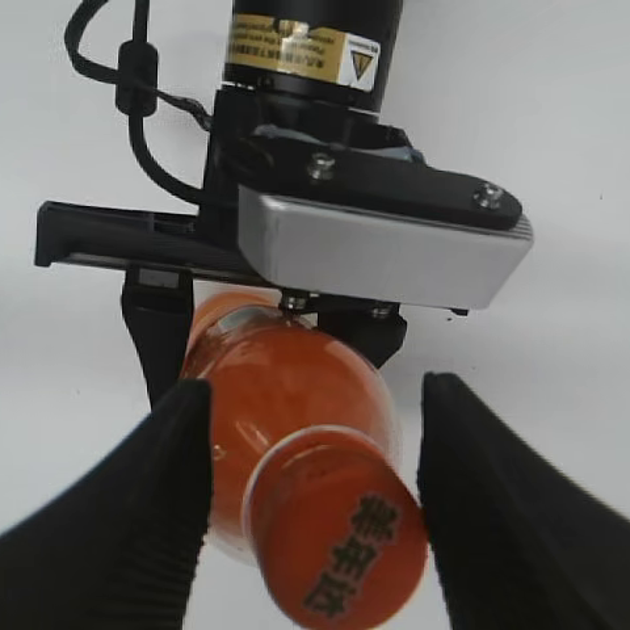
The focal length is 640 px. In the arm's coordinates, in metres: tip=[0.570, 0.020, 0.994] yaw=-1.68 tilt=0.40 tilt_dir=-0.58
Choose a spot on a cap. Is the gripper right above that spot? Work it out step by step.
Cap: at (355, 557)
Spot straight below the gripper: (318, 427)
Error right in the image ~ 0.003 m
Error up in the image ~ -0.018 m
Image right, in the arm's axes = (cos(yaw), sin(yaw)) = (cos(-1.68), sin(-1.68)) = (-0.109, -0.994)
Image up, in the arm's axes = (-sin(yaw), cos(yaw)) = (0.994, -0.109)
Move = error right * image right + error up * image up = 0.003 * (-0.109, -0.994) + (-0.018) * (0.994, -0.109) = (-0.018, -0.001) m
Target = tip + move = (0.570, 0.020) + (-0.018, -0.001) = (0.552, 0.019) m
Length of the move = sqrt((-0.018)**2 + (-0.001)**2) = 0.018 m
Lined up (within 0.02 m)? 0.018 < 0.02, so yes
